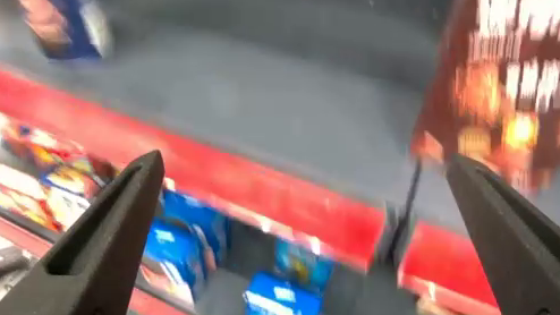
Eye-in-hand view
From the viewpoint of this photo, the brown box at (534,74) is 20 cm away.
The picture puts pixel (143,185) at a depth of 10 cm.
Relative to the camera, pixel (438,3) is deeper than pixel (393,99) by 12 cm.
The picture puts pixel (446,88) at a depth of 23 cm.
Relative to the camera, pixel (40,271) sits at a depth of 7 cm.
The camera is separated from pixel (68,167) by 57 cm.
Along the camera's viewing axis, pixel (210,158) is 27 cm out.
